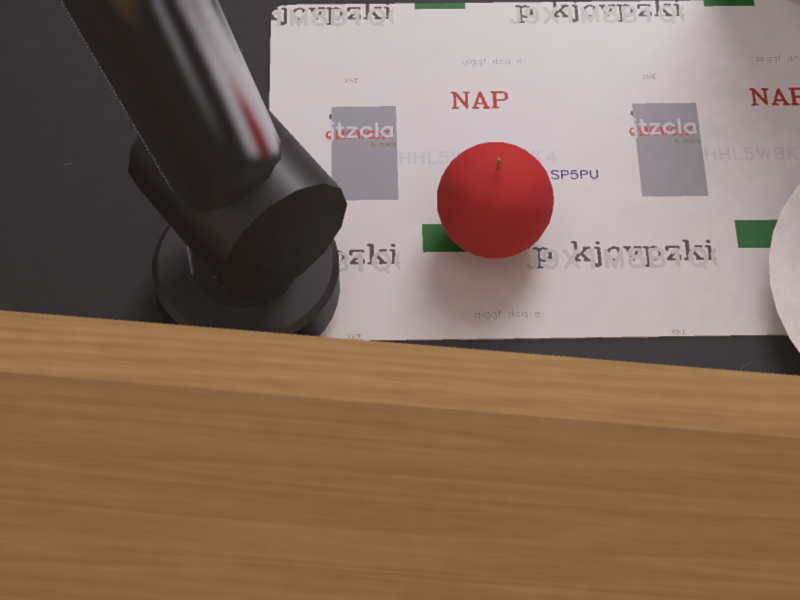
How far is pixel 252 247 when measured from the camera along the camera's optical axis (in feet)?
3.49

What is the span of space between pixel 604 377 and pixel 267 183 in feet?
1.80

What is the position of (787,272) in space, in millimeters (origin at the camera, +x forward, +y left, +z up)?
(1190, -248, 18)

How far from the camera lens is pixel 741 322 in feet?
3.91

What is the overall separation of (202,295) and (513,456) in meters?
0.64

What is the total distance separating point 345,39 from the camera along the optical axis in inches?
51.64

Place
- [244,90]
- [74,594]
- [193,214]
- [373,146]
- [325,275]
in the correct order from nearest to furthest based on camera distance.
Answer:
[74,594] → [244,90] → [193,214] → [325,275] → [373,146]

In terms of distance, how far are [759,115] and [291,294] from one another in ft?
1.18

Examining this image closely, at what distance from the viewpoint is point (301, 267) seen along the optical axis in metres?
1.12

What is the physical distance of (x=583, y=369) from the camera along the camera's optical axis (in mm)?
527

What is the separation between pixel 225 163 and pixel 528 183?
23.5 cm

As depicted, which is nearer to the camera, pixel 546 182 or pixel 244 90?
pixel 244 90

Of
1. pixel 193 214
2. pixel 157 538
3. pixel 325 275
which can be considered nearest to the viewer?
pixel 157 538

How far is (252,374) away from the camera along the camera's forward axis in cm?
52.5

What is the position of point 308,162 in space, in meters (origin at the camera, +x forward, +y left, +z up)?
(1.076, 0.053, 0.080)

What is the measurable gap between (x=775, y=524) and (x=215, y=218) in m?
0.55

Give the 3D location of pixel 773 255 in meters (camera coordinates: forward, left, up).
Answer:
(1.192, -0.239, 0.029)

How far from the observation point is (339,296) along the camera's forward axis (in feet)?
3.93

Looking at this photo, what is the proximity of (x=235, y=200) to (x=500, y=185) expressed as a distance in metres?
0.19

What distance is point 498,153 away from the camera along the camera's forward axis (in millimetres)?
1176

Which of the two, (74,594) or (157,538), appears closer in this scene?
(157,538)

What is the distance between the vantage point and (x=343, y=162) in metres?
1.25

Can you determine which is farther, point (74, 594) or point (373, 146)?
point (373, 146)
